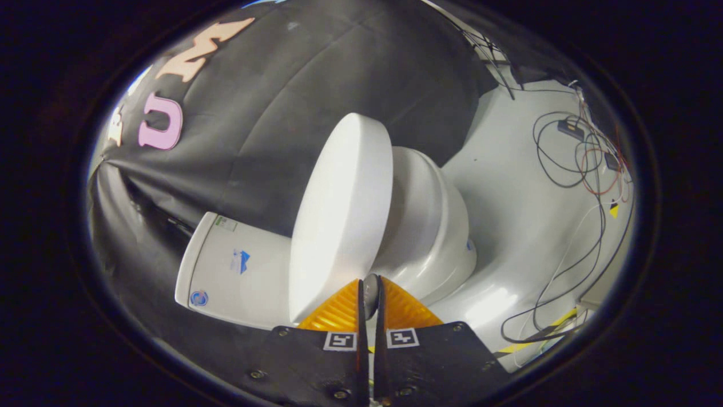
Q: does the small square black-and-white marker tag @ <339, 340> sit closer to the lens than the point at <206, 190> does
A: yes
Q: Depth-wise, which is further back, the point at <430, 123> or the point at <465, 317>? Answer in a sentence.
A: Out of the point at <430, 123> and the point at <465, 317>, the one further from the camera is the point at <430, 123>.
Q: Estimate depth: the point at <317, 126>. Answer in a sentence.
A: From the viewpoint of this photo, the point at <317, 126> is 58.0 cm away.
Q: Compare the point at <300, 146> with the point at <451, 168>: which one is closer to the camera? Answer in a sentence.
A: Of the point at <300, 146> and the point at <451, 168>, the lower depth value goes to the point at <300, 146>.
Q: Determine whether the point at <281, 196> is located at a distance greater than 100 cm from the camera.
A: no
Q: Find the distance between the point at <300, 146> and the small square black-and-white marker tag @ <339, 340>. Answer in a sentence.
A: The Euclidean distance from the point at <300, 146> to the small square black-and-white marker tag @ <339, 340> measures 67.3 cm.
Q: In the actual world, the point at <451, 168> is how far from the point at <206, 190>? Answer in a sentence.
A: The estimated distance from the point at <206, 190> to the point at <451, 168> is 109.8 cm.
